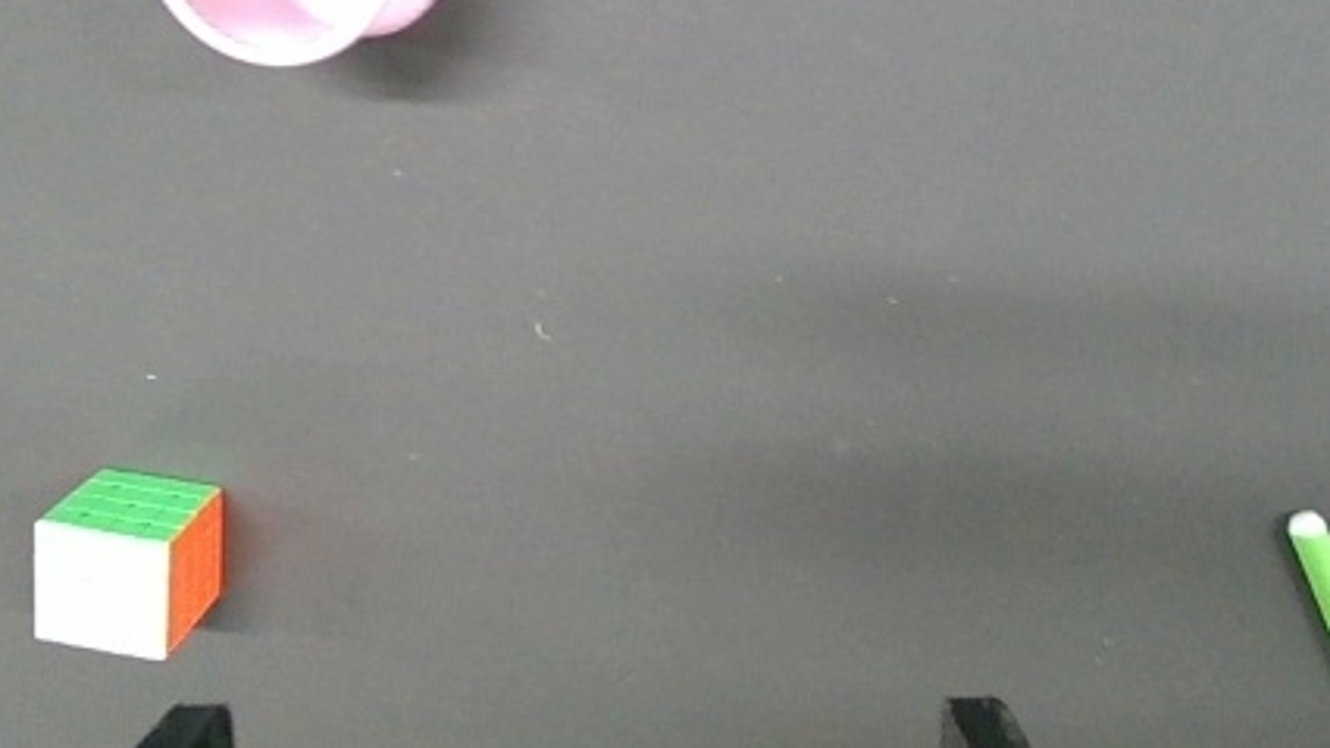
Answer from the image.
Query: To tow the colour cube at pixel (129, 561) closer to the centre of the photo, which side of it should the rope be tied to, right or left?
Result: right
Query: In an unaltered print of this photo, which half, right or left, should you tell a friend to check for the colour cube at pixel (129, 561)?
Result: left
